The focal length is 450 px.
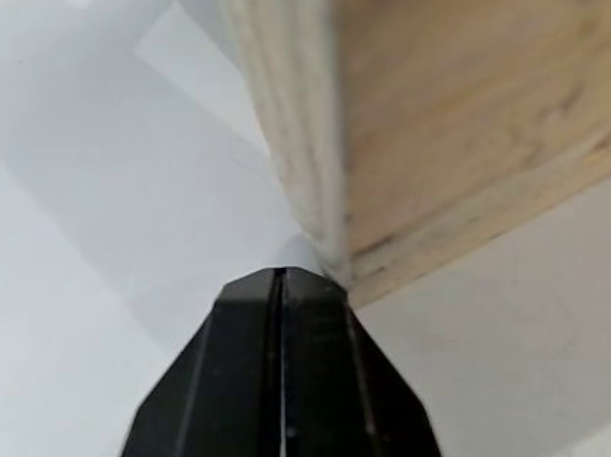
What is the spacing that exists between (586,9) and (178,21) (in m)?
0.109

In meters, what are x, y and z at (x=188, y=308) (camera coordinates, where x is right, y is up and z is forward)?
(-0.026, -0.018, 0.098)

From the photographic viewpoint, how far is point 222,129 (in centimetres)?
11.7

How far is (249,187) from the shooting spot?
0.110 metres

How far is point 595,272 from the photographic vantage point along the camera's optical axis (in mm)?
97

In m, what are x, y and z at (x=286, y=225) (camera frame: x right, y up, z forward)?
(-0.005, 0.001, 0.104)

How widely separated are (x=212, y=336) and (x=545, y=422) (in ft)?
0.214

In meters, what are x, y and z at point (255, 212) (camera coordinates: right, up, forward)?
(-0.012, 0.004, 0.106)

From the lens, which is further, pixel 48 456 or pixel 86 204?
pixel 86 204

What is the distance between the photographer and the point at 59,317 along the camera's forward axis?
9.9 cm

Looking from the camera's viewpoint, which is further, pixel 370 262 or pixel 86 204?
pixel 86 204

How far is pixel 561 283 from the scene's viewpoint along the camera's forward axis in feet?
0.318

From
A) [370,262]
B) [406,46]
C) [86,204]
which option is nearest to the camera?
[406,46]

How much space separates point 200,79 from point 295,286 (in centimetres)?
7.0

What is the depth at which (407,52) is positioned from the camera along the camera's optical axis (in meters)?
0.062

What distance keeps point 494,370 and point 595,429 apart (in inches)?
0.75

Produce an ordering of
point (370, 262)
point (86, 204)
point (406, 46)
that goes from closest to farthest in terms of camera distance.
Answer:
1. point (406, 46)
2. point (370, 262)
3. point (86, 204)

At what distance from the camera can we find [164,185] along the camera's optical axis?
111 mm

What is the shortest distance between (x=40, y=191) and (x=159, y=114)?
38 mm

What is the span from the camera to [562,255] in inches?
3.86

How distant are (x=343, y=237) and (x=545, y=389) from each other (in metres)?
0.051

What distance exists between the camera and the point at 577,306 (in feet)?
0.311
